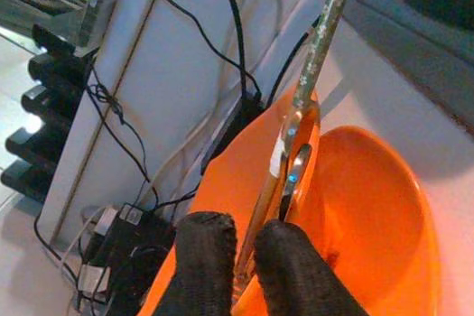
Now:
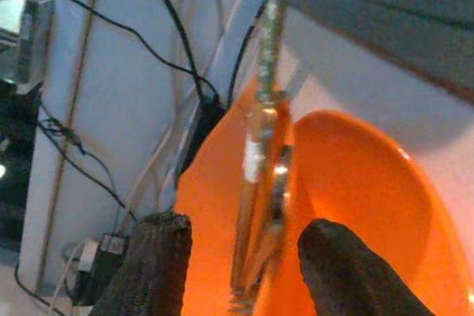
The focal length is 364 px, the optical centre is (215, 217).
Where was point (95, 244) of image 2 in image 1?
[114, 211]
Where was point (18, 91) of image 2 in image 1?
[75, 53]
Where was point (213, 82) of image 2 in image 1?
[258, 80]
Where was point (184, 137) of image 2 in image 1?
[220, 127]
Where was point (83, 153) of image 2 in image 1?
[122, 123]
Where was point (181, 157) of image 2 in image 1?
[212, 145]
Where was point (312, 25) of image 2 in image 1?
[363, 45]
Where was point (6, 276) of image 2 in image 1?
[26, 224]
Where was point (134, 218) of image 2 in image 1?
[155, 194]
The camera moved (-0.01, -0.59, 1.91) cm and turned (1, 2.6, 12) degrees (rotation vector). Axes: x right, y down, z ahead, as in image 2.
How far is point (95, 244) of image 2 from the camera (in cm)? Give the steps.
Same point in image 1: (114, 211)
Lens distortion: small
Without the rotation = (114, 211) rotated by (-1, -2.6, -12) degrees = (98, 240)
Parallax in y = 240 - 244 = -4 px, too small to triangulate
Depth ≈ 59.8 cm
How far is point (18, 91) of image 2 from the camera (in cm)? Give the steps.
Same point in image 1: (75, 53)
Lens distortion: small
Without the rotation = (75, 53) rotated by (-1, -2.6, -12) degrees = (26, 92)
Parallax in x = 26 - 18 = 8 px, too small to triangulate
Depth ≈ 43.5 cm
